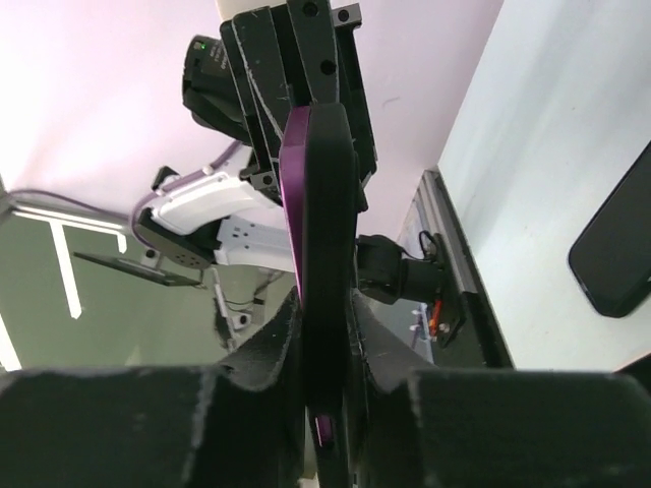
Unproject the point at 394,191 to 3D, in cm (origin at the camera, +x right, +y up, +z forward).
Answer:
(14.0, 12.0, 86.8)

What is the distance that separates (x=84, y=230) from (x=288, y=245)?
678mm

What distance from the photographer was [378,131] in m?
0.787

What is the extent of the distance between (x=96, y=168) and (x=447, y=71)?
0.754 m

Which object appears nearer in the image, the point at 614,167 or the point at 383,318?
the point at 614,167

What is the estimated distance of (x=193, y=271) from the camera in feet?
3.429

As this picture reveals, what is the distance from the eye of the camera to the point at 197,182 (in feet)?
1.436

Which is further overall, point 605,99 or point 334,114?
point 605,99

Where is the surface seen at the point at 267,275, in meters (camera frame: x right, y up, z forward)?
(-0.160, -0.072, 1.013)

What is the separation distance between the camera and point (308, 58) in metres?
0.199

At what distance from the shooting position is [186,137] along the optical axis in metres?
0.806

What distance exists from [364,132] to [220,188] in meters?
0.231

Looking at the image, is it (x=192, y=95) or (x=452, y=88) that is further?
(x=452, y=88)

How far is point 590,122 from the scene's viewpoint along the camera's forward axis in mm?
352

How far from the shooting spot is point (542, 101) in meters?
0.439

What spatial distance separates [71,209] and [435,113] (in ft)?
2.792

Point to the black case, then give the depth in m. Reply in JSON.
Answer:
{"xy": [328, 203], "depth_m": 0.091}

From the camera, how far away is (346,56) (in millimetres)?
209
